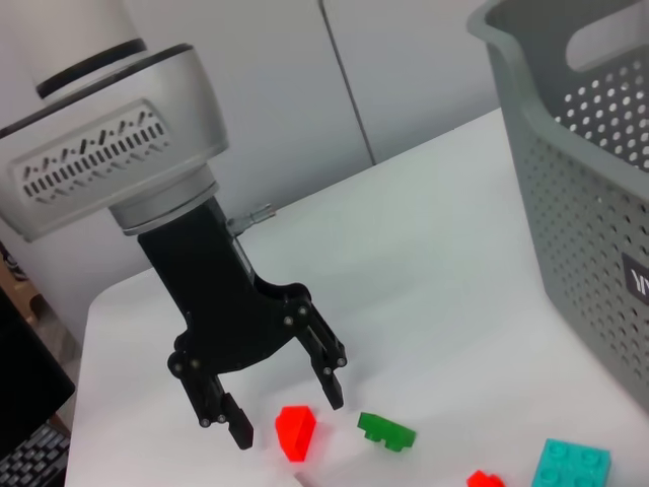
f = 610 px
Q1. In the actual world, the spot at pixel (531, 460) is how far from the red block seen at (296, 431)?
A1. approximately 5.5 inches

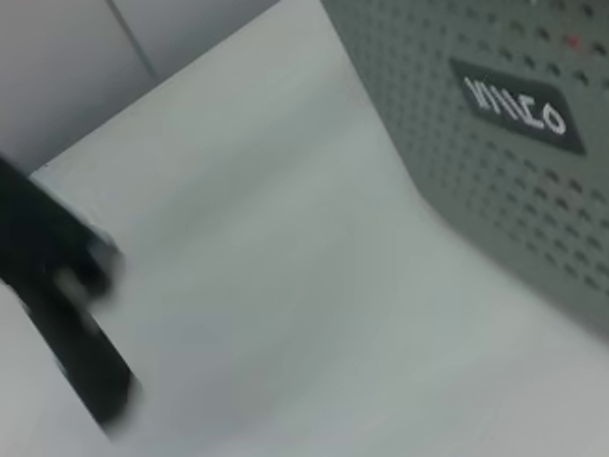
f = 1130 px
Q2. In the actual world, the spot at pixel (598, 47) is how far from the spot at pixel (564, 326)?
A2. approximately 5.9 inches

